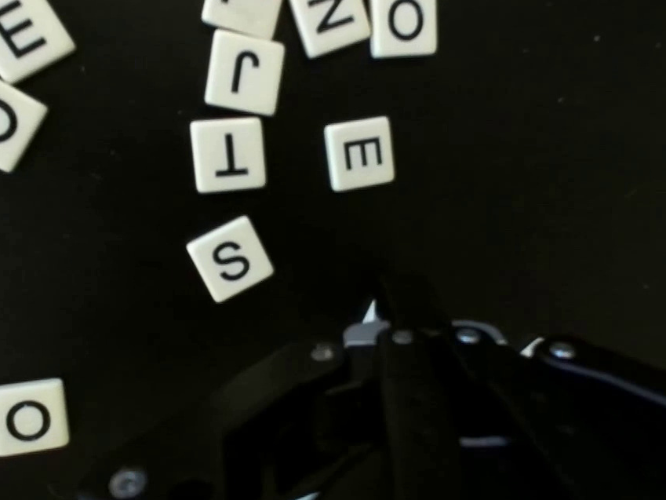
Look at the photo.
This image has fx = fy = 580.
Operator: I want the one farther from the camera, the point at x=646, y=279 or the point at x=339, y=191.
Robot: point at x=646, y=279
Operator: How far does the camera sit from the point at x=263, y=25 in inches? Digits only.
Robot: 5.9
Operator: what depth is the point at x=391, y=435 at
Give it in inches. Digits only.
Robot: 3.5
